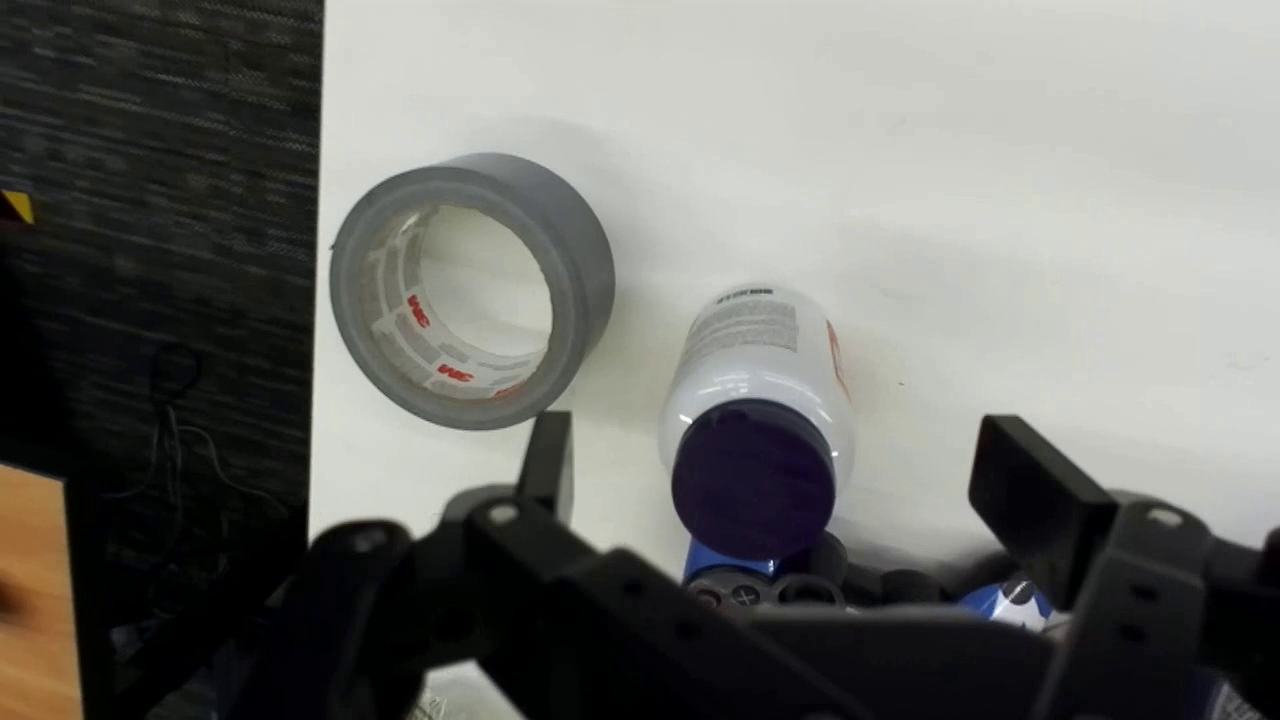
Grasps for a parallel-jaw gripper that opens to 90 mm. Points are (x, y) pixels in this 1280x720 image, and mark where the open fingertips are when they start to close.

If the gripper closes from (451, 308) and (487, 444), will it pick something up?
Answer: Yes

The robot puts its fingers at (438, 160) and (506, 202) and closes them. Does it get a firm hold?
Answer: No

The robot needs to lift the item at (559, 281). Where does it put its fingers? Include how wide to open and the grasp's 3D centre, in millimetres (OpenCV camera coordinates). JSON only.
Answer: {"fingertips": [[393, 154], [450, 238]], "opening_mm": 38, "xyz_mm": [-87, -65, 292]}

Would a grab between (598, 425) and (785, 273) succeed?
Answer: No

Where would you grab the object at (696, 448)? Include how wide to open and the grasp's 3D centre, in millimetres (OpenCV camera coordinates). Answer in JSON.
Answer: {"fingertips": [[628, 413], [892, 439]], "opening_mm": 83, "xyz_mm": [37, 21, 233]}

